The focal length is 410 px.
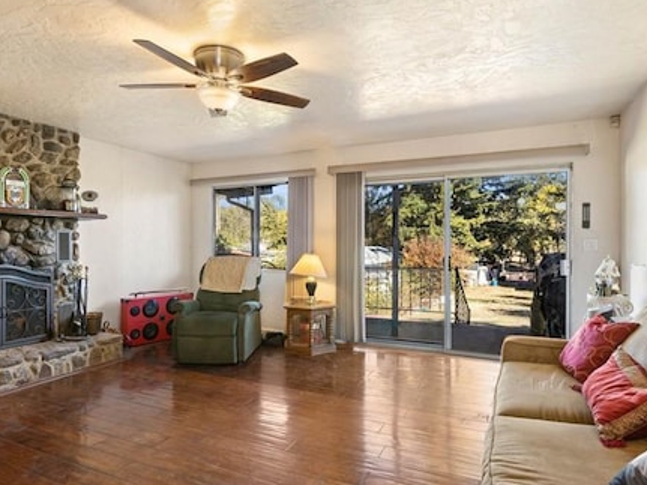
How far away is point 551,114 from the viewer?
391cm

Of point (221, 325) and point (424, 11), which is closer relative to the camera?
point (424, 11)

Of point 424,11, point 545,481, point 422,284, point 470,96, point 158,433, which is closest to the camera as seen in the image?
point 545,481

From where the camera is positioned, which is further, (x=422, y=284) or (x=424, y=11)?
(x=422, y=284)

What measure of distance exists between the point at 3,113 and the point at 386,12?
364cm

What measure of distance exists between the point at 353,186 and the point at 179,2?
10.5ft

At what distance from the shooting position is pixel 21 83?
3045 mm

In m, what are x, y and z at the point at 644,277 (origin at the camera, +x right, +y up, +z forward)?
(2.29, -0.25, 3.03)

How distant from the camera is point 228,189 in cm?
603

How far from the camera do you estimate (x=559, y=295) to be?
14.8 ft

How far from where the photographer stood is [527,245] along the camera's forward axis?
4644mm

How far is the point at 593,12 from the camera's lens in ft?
7.22

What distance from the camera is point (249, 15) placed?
2.15 meters

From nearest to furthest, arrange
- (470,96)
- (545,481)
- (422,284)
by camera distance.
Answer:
(545,481) → (470,96) → (422,284)

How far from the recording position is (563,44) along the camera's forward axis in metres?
2.53

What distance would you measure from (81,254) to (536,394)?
15.0 feet

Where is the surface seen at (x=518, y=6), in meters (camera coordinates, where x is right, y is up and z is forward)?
(0.97, 1.17, 2.13)

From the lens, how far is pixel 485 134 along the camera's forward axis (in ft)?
14.6

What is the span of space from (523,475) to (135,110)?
151 inches

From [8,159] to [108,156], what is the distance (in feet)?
3.74

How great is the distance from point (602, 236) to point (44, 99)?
5.16 meters

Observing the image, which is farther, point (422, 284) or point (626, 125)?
point (422, 284)

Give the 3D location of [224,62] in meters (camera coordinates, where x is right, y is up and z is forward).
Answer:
(-0.59, 1.06, 2.46)
